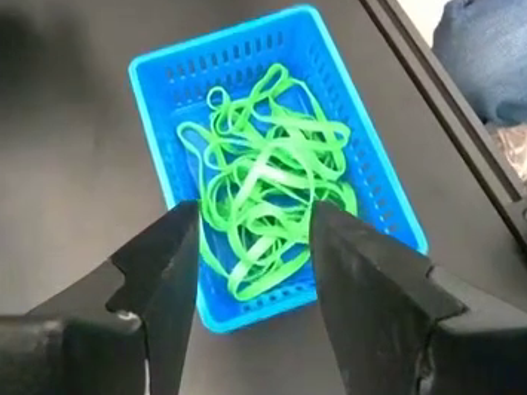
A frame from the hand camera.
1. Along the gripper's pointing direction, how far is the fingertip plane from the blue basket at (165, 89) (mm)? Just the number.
198
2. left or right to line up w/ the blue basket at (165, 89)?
left
